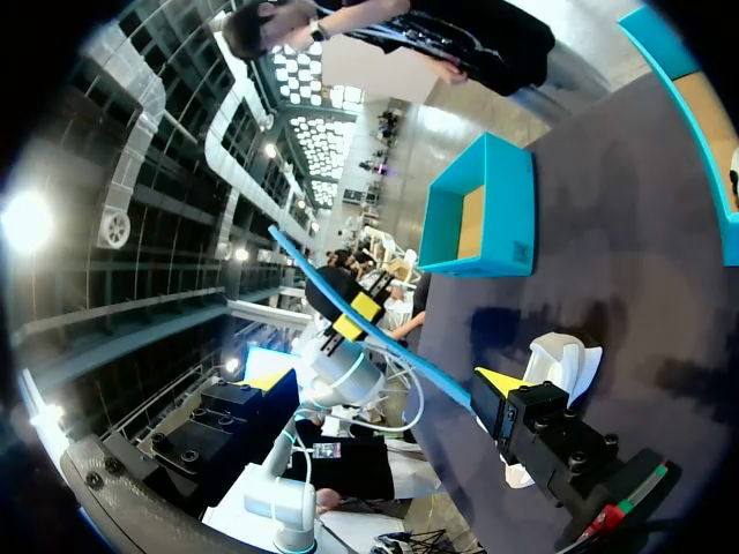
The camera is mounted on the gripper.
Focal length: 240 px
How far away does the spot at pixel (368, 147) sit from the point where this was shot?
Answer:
264.1 in
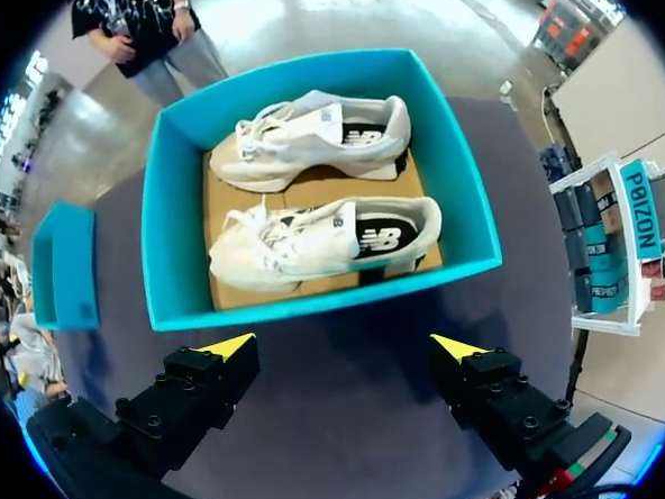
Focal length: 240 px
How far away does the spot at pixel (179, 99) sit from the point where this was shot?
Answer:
29.4 in
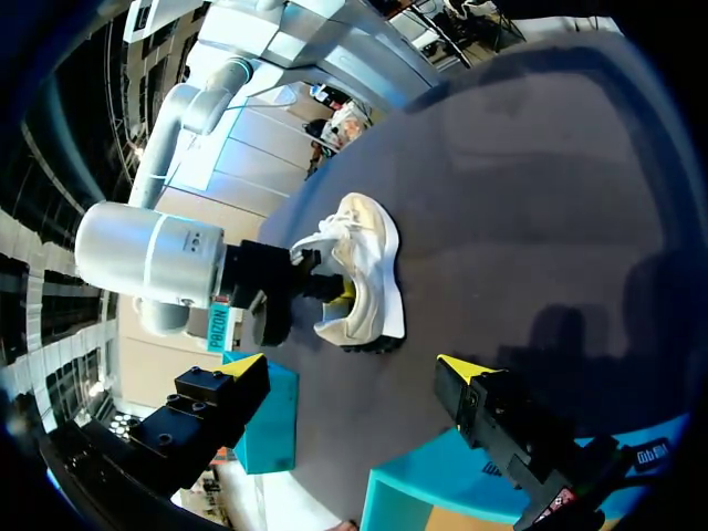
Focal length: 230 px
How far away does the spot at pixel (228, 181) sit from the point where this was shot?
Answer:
80.6 in
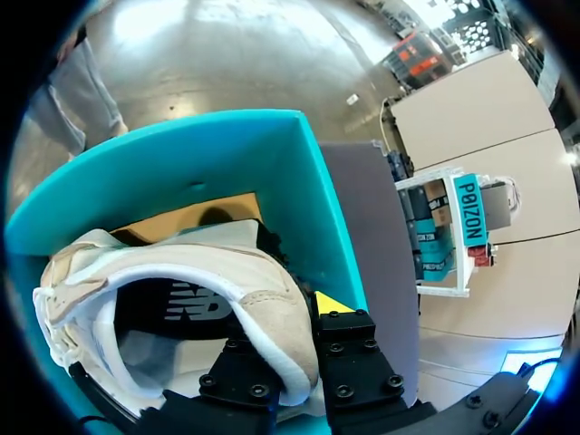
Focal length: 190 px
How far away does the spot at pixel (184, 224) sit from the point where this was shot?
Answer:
7.4 in
